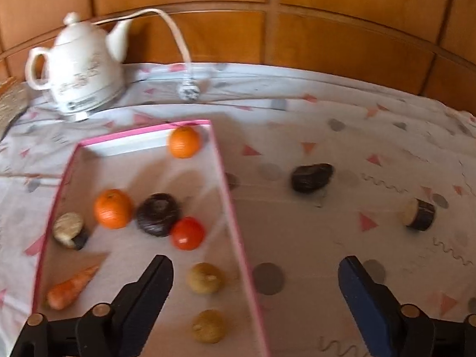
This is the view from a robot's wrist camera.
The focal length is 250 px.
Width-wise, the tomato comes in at 2.8 centimetres.
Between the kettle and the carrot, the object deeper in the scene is the kettle.
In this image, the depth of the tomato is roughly 20.6 centimetres.
